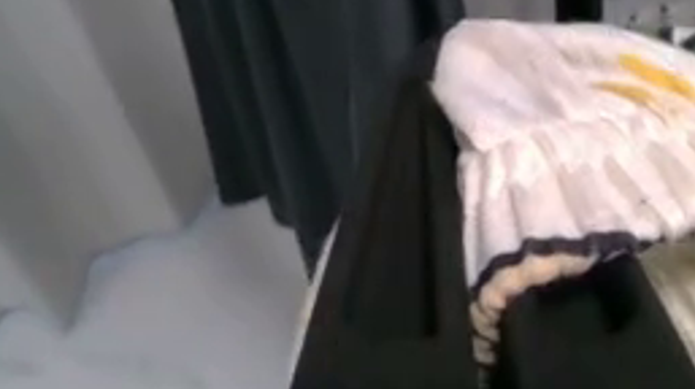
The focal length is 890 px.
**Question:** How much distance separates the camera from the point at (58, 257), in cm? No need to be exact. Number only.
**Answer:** 136

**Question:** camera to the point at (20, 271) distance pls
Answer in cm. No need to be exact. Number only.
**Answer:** 131

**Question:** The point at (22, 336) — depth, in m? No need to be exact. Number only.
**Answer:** 1.38

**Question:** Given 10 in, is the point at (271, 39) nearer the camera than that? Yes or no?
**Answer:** no

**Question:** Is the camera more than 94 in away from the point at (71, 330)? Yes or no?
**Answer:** no

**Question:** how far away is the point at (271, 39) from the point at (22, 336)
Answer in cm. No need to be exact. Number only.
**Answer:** 98

